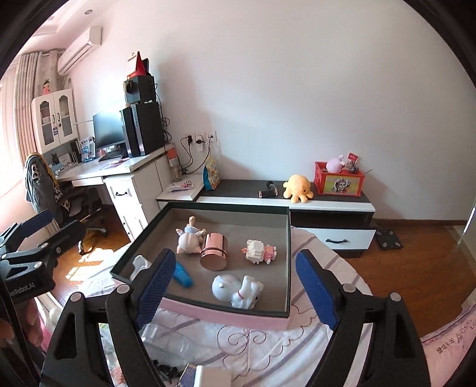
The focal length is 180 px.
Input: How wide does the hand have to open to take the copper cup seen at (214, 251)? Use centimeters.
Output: Probably around 4.2 cm.
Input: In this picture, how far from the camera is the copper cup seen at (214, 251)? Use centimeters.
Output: 29.0 cm.
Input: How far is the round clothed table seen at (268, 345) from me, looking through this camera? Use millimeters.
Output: About 185 mm.
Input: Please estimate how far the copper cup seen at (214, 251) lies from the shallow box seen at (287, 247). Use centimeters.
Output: Just about 12.2 cm.
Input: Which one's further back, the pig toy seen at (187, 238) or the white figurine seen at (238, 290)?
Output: Farther: the pig toy
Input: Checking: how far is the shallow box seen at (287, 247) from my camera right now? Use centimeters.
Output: It's 29.5 cm away.
